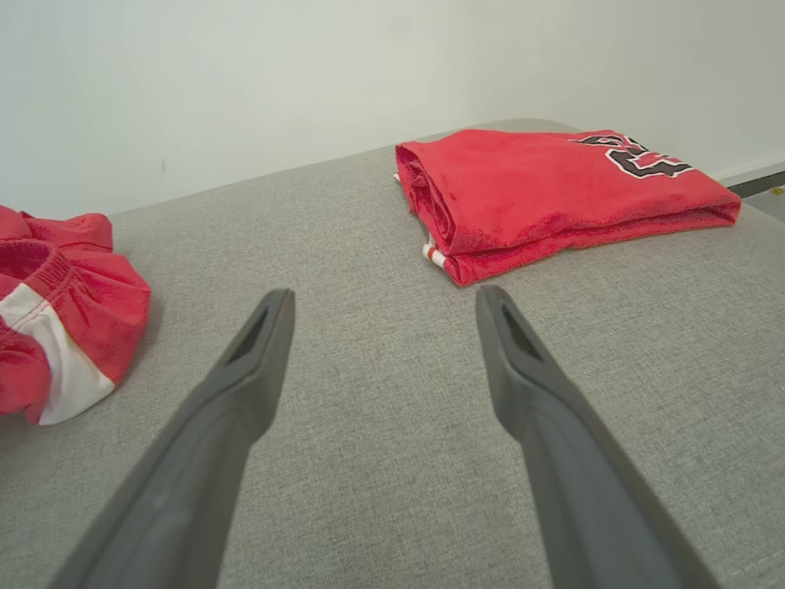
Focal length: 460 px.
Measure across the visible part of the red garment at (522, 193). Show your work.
True size ≈ 19.6 cm
Opposite edges: (418, 217), (676, 159)
Size in the image = sqrt((676 - 418)^2 + (217 - 159)^2) = 264 px
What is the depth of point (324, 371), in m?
0.24
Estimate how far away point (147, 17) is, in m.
0.55
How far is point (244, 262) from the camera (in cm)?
32.5
